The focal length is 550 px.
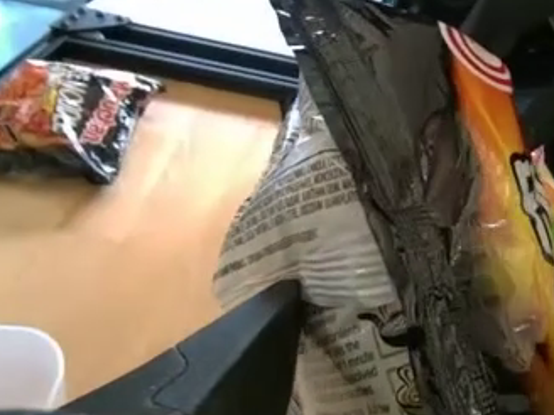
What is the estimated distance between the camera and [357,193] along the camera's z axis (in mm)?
96

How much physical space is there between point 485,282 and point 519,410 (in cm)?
2.3

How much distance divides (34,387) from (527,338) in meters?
0.238

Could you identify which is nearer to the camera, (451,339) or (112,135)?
(451,339)

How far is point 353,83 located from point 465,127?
0.071ft

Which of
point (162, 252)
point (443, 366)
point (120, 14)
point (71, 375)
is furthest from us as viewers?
point (120, 14)

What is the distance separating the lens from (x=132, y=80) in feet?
1.677

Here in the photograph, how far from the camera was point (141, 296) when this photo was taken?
0.378 meters

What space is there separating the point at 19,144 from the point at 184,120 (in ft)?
0.491

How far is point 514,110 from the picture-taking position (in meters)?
0.100

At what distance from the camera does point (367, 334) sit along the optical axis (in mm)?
96

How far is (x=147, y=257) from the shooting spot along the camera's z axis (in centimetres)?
40.5

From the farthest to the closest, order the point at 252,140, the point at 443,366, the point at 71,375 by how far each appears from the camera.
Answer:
1. the point at 252,140
2. the point at 71,375
3. the point at 443,366

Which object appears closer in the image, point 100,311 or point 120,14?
point 100,311

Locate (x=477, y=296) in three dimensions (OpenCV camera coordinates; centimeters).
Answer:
(3.5, 1.5, 9.1)

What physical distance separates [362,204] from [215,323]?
1.25 inches

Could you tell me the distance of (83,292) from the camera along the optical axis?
14.84 inches

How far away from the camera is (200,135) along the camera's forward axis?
0.524 meters

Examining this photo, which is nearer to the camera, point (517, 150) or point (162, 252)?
point (517, 150)

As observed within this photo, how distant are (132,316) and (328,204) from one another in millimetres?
291

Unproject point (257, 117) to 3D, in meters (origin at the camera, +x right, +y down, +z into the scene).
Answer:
(-0.017, -0.091, 0.559)

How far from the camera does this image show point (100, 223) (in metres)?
0.425

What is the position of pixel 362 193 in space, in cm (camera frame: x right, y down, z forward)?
(1.5, -0.3, 9.6)
